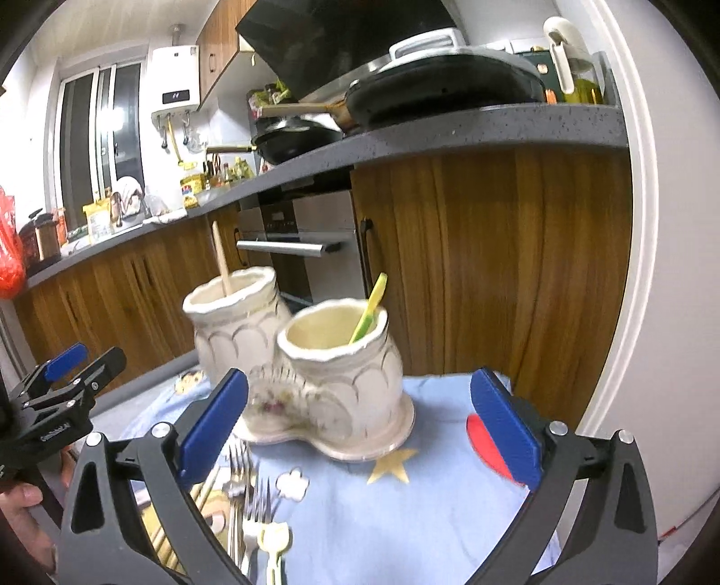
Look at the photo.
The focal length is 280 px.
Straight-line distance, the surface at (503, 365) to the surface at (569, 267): 18.4cm.
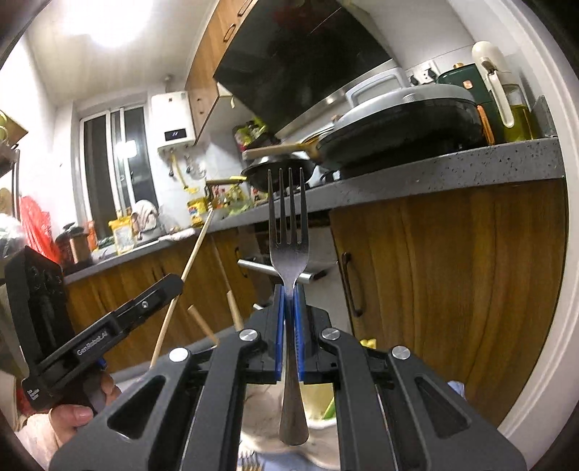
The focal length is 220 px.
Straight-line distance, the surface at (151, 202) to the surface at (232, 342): 205.1cm.
